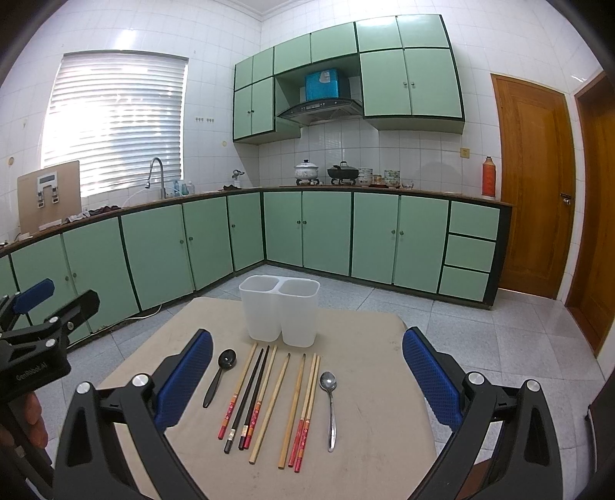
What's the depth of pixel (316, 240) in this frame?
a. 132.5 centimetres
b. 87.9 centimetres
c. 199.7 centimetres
c. 199.7 centimetres
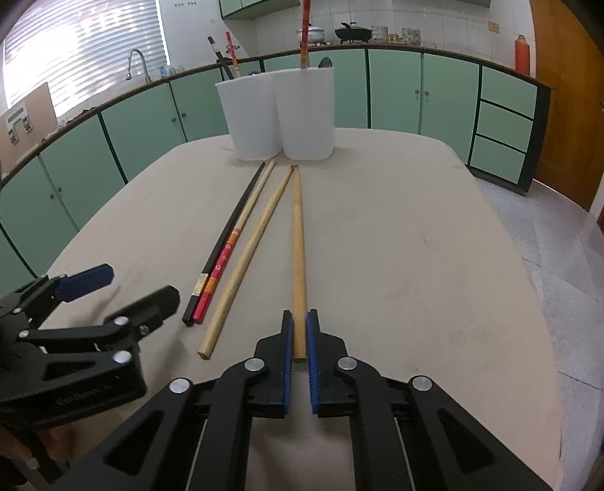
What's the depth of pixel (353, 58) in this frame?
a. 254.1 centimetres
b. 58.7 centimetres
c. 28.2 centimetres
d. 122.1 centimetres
d. 122.1 centimetres
